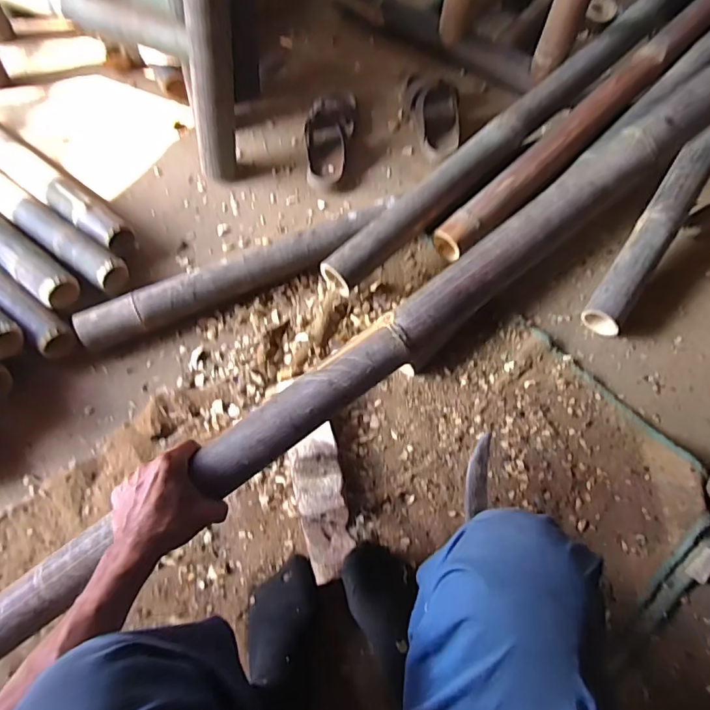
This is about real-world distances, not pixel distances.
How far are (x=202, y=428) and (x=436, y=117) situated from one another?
786 millimetres

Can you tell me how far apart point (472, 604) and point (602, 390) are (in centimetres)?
62.9

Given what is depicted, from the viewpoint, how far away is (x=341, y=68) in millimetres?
1171

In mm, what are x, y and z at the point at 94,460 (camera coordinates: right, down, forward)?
(-405, 163, 765)

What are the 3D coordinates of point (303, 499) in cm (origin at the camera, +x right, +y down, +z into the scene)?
(-7.5, 21.2, 72.0)

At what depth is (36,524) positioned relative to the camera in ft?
2.403

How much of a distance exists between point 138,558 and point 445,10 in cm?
118.5

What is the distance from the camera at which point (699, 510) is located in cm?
71.2

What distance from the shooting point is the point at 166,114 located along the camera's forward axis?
3.757 feet

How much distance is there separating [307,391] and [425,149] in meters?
0.716

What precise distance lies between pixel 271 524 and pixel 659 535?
579mm

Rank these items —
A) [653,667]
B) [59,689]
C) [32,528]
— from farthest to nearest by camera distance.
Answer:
[32,528]
[653,667]
[59,689]

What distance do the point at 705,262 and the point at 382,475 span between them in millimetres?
734

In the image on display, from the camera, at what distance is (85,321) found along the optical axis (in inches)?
31.66

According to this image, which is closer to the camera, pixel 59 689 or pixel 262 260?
pixel 59 689

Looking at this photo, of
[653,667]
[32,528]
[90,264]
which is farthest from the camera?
[90,264]

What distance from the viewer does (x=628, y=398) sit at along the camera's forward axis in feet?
2.755

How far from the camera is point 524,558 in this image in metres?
0.323

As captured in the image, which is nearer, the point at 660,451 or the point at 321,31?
the point at 660,451

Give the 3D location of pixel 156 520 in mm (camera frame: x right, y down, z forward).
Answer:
(-197, 165, 490)

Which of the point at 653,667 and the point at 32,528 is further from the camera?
the point at 32,528

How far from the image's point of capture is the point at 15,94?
44.68 inches

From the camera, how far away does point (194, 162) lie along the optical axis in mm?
1036
